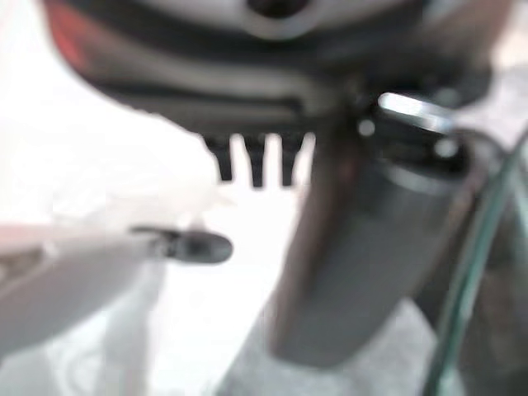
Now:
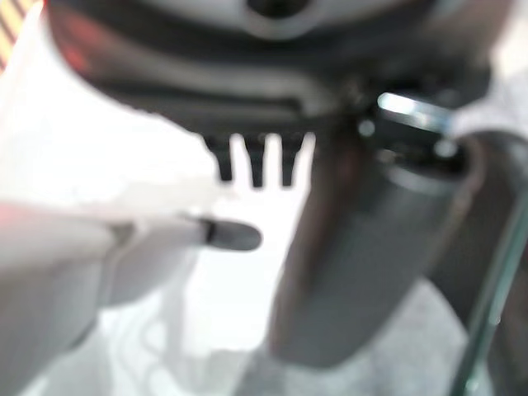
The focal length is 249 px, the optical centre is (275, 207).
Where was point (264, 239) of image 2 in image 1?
[235, 249]
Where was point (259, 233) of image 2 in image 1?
[230, 243]
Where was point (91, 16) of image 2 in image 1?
on the gripper
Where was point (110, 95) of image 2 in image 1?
on the gripper
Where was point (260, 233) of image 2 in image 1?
[231, 243]
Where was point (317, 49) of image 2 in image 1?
on the gripper
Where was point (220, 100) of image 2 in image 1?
on the gripper
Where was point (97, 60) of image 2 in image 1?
on the gripper
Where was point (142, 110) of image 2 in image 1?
on the gripper
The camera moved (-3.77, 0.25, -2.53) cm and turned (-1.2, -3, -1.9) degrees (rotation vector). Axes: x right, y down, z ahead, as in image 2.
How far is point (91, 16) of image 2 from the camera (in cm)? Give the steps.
Match in image 1: it moves with the camera, so can't triangulate
Depth ≈ 5.0 cm
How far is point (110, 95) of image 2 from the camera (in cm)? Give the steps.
Match in image 1: it moves with the camera, so can't triangulate
Depth ≈ 6.1 cm
